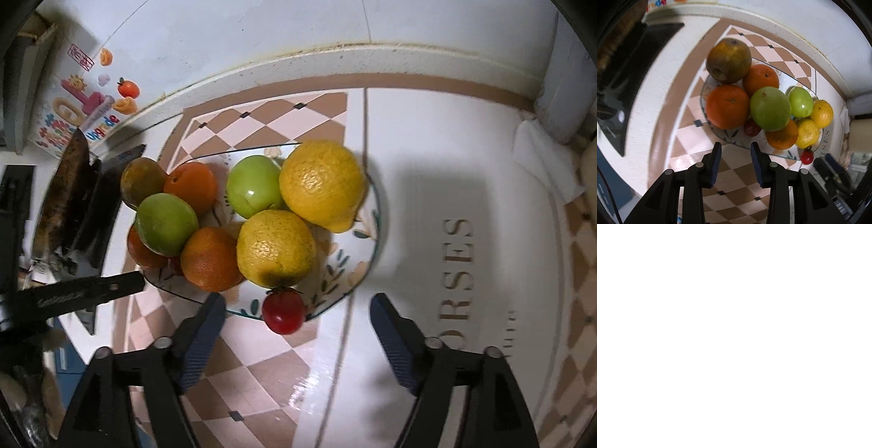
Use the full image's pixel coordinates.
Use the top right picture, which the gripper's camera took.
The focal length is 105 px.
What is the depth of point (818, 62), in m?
0.235
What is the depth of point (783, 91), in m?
0.198
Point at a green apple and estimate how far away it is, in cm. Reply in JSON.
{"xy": [770, 108], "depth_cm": 11.0}
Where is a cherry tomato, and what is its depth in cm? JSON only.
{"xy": [751, 128], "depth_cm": 15.6}
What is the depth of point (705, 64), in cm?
18.7
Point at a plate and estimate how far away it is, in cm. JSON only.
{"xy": [793, 151], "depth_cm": 18.1}
